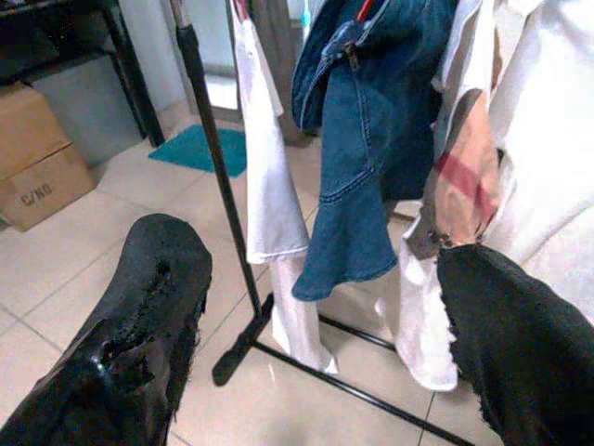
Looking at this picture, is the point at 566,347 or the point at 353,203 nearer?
the point at 566,347

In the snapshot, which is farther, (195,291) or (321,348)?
(321,348)

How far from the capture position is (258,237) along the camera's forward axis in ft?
1.48

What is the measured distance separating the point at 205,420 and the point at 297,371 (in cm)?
21.8

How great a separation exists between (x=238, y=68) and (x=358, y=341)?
710 millimetres

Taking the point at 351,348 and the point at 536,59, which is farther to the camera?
the point at 351,348

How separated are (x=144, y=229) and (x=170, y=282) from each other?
15 millimetres

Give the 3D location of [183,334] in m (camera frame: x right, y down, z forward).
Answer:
(-0.022, 0.022, 0.071)

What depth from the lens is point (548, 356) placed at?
0.209 feet

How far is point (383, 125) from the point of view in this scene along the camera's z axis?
13.44 inches

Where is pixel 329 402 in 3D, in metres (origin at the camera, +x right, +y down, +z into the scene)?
(0.067, 0.389, 0.789)

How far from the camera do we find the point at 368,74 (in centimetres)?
31.4

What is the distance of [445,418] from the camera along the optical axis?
0.74 m

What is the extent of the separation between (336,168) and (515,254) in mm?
302

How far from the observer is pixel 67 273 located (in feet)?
3.72

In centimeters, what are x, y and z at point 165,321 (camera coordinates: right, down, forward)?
(-2.4, 1.9, 6.8)

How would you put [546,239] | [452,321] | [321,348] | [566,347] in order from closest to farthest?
1. [566,347]
2. [452,321]
3. [546,239]
4. [321,348]

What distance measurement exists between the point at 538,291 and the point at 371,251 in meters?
0.33

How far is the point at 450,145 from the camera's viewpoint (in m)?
0.26

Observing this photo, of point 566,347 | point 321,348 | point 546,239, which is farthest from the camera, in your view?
point 321,348

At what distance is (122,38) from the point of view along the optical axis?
142.1 cm

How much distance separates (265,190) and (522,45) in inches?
12.70

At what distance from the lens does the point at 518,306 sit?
0.07m
